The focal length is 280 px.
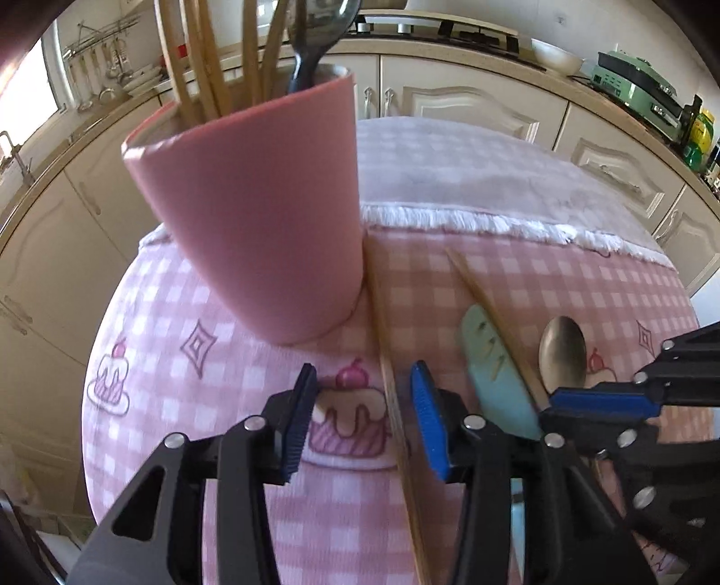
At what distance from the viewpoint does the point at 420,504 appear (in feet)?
0.303

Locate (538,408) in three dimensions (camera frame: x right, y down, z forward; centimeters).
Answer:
(8.5, 5.2, 10.8)

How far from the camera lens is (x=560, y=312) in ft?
0.455

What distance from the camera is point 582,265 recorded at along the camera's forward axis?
157mm

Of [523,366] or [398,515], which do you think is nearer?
[398,515]

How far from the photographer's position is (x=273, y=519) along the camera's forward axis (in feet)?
0.292

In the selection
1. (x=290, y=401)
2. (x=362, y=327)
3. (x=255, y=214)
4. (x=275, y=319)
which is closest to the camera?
(x=255, y=214)

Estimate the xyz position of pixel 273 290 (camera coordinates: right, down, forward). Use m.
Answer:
(-0.033, -0.004, 0.098)

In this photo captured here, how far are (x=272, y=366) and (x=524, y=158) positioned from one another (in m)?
0.303

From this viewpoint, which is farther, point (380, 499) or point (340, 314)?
point (340, 314)

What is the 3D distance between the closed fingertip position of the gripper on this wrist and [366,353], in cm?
1.0

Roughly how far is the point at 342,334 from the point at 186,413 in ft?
0.308

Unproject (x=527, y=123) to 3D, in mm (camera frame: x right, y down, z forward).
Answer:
(347, -377, 418)

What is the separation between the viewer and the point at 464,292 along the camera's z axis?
0.484ft

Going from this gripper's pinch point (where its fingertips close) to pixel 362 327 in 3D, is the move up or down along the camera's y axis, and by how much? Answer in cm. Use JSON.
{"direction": "up", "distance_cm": 2.2}

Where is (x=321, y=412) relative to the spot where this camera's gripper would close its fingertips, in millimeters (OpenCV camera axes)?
(-18, 15, -14)

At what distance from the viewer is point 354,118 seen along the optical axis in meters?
0.076

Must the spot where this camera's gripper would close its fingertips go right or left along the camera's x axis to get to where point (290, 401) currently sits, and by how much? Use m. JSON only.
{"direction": "left", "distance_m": 0.025}

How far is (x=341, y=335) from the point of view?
0.137m

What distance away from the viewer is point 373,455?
0.106m

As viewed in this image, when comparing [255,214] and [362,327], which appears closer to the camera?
[255,214]

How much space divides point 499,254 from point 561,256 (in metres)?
0.056

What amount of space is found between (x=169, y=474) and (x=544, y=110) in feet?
2.263

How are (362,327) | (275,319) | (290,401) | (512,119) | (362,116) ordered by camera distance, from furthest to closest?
(362,116) → (512,119) → (362,327) → (275,319) → (290,401)

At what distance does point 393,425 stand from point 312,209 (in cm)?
9.3

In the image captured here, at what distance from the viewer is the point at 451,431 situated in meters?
0.074

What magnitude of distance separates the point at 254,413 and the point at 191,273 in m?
0.106
